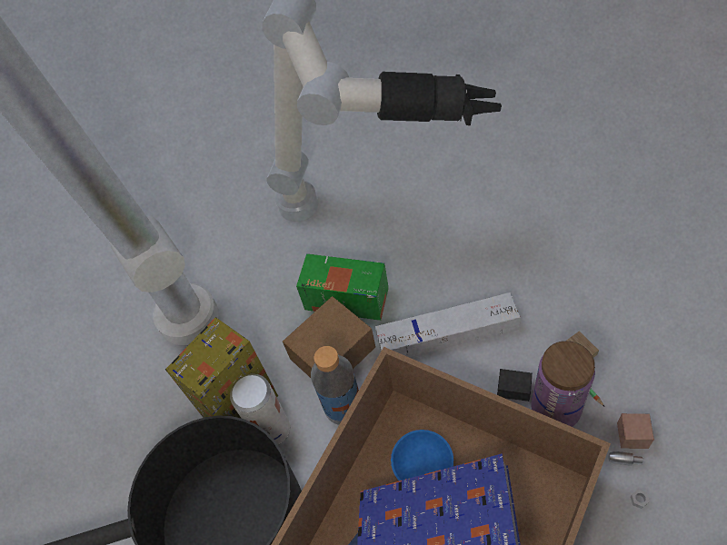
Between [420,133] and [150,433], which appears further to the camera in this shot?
[420,133]

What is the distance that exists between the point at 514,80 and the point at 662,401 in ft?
2.180

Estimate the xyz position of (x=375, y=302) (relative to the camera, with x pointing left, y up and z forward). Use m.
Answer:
(-0.018, -0.045, 1.062)

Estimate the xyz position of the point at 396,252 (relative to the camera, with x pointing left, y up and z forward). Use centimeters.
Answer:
(-5.4, 3.2, 117.1)

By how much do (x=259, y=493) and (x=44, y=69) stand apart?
3.500 feet

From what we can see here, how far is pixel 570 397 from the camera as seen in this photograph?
0.882 meters

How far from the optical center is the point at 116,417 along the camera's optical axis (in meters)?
1.066

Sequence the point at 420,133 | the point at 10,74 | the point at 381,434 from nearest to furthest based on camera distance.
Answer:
1. the point at 10,74
2. the point at 381,434
3. the point at 420,133

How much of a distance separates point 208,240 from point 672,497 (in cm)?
80.5

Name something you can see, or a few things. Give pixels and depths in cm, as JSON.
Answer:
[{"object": "box", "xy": [450, 326], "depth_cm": 104.3}, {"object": "jar", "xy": [563, 381], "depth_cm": 86.6}]

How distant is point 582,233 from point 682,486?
41.0 cm

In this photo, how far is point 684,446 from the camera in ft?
3.113

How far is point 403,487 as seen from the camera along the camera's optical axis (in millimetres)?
867

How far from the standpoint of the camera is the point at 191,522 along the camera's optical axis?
3.162 ft

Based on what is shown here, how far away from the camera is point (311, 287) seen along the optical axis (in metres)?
1.067

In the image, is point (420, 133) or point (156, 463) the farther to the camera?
point (420, 133)

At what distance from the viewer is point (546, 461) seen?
955mm

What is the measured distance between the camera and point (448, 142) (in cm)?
129.0
